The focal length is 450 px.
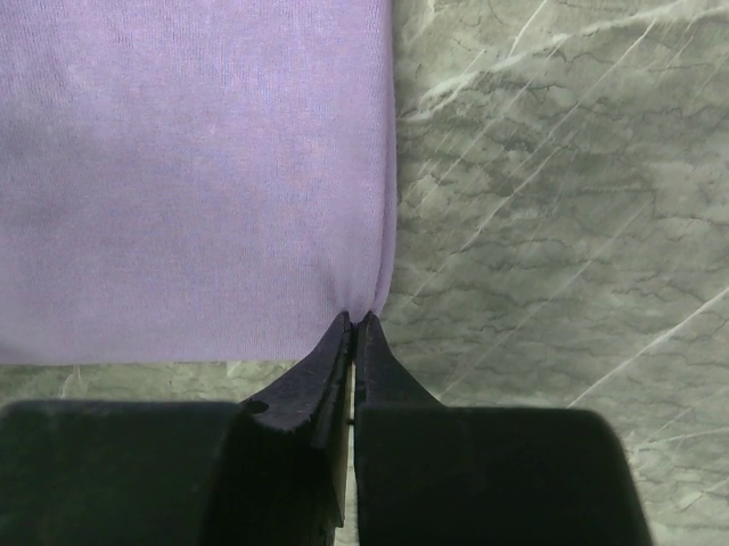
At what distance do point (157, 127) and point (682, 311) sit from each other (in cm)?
17.3

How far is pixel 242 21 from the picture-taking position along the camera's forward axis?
0.11 metres

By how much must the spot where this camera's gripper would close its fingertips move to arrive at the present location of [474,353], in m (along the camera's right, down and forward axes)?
(0.040, 0.010, 0.007)

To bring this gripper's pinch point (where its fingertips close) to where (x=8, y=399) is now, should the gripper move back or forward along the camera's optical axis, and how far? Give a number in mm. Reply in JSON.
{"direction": "forward", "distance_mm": 25}

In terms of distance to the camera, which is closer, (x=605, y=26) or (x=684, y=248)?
(x=605, y=26)

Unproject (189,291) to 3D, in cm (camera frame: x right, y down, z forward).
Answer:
(-6.1, 0.7, 14.8)

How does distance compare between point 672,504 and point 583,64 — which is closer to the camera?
point 583,64

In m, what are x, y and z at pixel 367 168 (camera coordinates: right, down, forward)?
(-0.002, -0.029, 0.128)

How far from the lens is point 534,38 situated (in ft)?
0.38

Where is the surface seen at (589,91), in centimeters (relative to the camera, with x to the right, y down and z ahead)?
(5.8, -4.8, 12.0)

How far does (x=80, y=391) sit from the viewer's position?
0.559ft

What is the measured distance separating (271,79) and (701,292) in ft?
0.48

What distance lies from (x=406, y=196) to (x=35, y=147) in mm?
109

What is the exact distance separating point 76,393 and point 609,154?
20.3cm

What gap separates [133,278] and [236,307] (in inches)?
1.35

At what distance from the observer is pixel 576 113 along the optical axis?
0.12 m

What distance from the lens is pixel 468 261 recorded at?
0.464ft

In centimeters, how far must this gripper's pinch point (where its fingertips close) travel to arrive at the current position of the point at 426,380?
3.4

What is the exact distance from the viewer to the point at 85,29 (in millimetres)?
116

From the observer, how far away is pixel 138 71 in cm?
11.9

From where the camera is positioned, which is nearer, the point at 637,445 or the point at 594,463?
the point at 594,463

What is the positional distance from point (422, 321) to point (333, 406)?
77 millimetres

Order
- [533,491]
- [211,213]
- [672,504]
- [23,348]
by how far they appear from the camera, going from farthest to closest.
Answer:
[672,504], [23,348], [211,213], [533,491]

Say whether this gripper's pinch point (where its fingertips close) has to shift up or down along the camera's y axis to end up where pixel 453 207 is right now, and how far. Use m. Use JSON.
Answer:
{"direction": "up", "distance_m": 0.037}

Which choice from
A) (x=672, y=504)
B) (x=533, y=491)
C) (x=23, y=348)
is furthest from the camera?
(x=672, y=504)

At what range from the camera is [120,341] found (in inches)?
6.17

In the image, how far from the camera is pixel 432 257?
0.465ft
